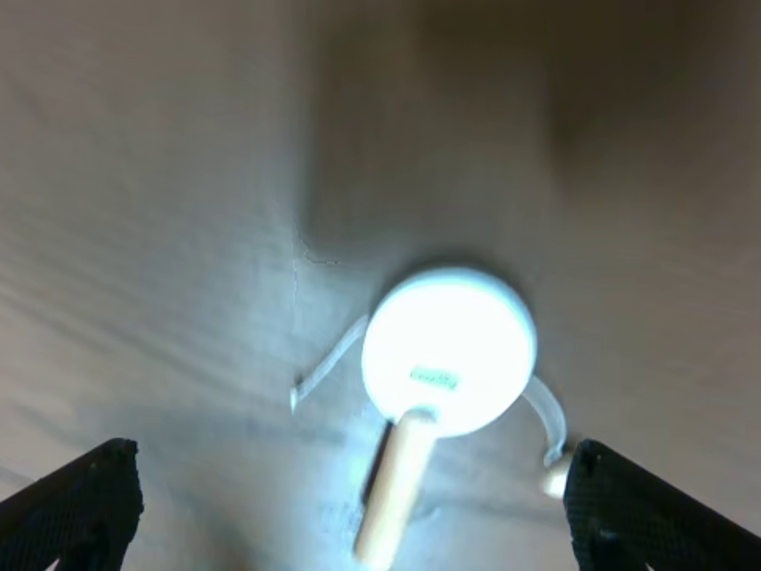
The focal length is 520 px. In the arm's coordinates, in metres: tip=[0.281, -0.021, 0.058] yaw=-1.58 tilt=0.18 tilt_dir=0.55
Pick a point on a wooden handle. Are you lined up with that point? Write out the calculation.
Wooden handle: at (413, 436)
Where the gripper would land: (362, 340)
Offset right in the image ≈ 0.016 m
Offset up in the image ≈ -0.030 m
Image right, in the arm's axes = (cos(yaw), sin(yaw)) = (cos(-1.58), sin(-1.58)) = (-0.009, -1.000)
Image up, in the arm's axes = (-sin(yaw), cos(yaw)) = (1.000, -0.009)
Move = offset right × image right + offset up × image up = 0.016 × (-0.009, -1.000) + (-0.030) × (1.000, -0.009) = (-0.030, -0.016) m
Goal = tip + move = (0.281, -0.021) + (-0.030, -0.016) = (0.251, -0.037) m
Distance to move = √((-0.030)² + (-0.016)²) = 0.034 m
Lined up (within 0.02 m)? 0.034 ≥ 0.02, so no
